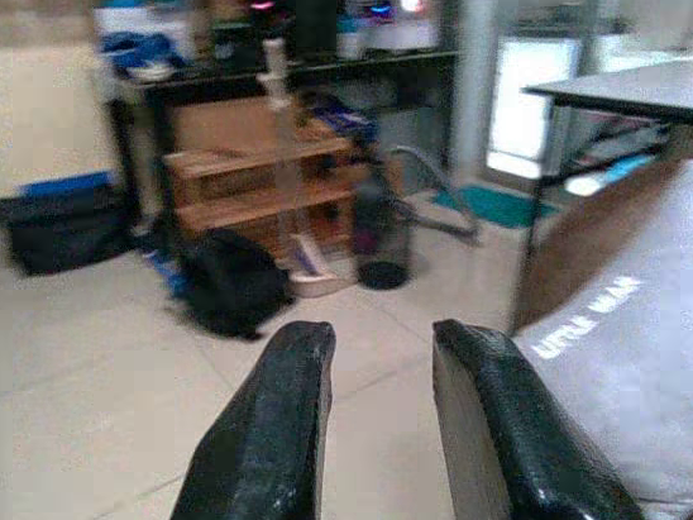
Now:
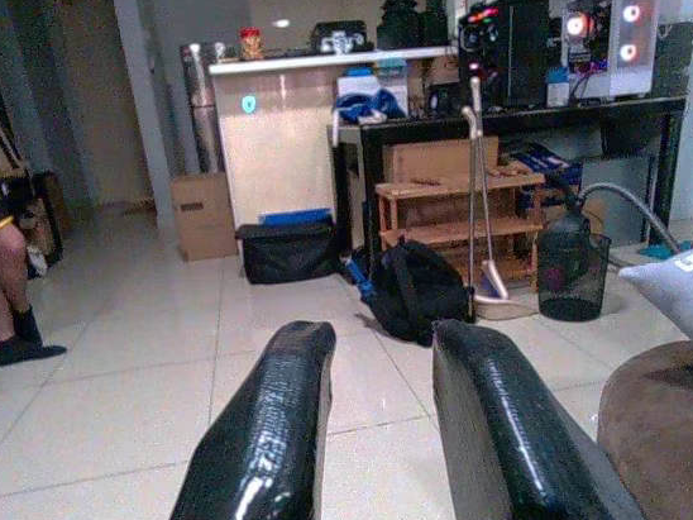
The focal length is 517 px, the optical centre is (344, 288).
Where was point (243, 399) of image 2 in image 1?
on the gripper
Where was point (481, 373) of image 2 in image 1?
on the gripper
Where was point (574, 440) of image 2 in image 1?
on the gripper
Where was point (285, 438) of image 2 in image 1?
on the gripper
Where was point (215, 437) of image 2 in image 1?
on the gripper
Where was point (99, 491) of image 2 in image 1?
out of view
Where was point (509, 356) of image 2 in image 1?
on the gripper
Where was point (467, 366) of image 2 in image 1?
on the gripper
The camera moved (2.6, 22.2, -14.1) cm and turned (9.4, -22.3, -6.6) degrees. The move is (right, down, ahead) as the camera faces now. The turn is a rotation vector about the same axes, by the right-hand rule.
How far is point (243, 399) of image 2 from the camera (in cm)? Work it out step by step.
Match in image 1: it moves with the camera, so can't triangulate
Depth ≈ 6.8 cm
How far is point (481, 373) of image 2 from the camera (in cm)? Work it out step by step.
Match in image 1: it moves with the camera, so can't triangulate
Depth ≈ 7.4 cm
